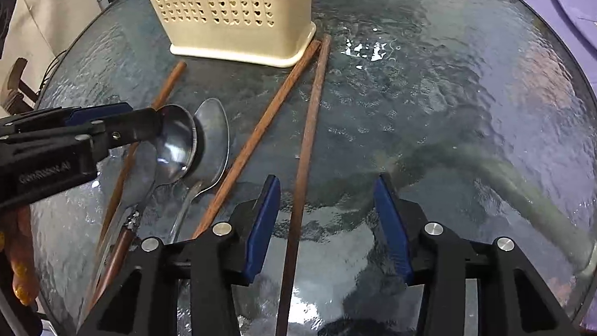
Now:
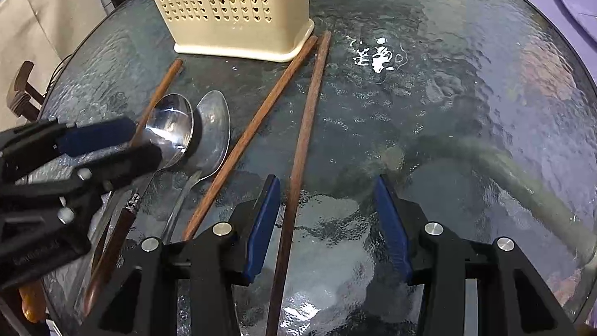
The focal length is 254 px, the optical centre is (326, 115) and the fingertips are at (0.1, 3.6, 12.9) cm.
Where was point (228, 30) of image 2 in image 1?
[227, 32]
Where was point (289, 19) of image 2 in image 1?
[292, 24]
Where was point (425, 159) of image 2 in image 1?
[428, 168]
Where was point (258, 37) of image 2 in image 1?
[258, 40]
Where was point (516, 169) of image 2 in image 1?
[517, 178]
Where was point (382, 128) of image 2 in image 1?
[386, 138]
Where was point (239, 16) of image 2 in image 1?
[240, 19]
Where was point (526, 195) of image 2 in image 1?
[525, 205]
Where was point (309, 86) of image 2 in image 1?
[311, 93]
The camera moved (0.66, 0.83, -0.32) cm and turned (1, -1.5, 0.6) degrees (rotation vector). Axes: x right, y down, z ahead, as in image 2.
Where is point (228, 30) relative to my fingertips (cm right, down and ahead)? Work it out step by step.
Match in image 1: (227, 32)
Lens distortion: too large to triangulate
Depth: about 18.2 cm
Right of the camera: about -7.7 cm
Down from the camera: about -6.7 cm
From the fingertips = (right, down, depth) - fingertips = (-7.7, -6.7, 18.2) - (0.1, 3.6, 12.9) = (-7.8, -10.3, 5.3) cm
Between the fingers? no
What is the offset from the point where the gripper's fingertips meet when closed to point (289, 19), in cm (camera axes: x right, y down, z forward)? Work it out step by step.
Match in image 1: (292, 24)
Lens distortion: small
Without the rotation = (292, 24) rotated by (-1, 1.5, -0.6) degrees = (298, 30)
Disparity in y = 30 - 19 = 11 px
Pixels from centre = 30 - 115 = -85 px
Depth = (focal length * move down - pixels from centre * move ahead) / disparity = (254 * 0.83 - (-85) * (-0.32)) / 11 = (210.82 - 27.2) / 11 = 183.62 / 11 = 16.7 cm
Right of the camera: about -2.6 cm
Down from the camera: about -6.6 cm
From the fingertips = (right, down, depth) - fingertips = (-2.6, -6.6, 16.7) - (0.1, 3.6, 12.9) = (-2.7, -10.2, 3.8) cm
Between the fingers? no
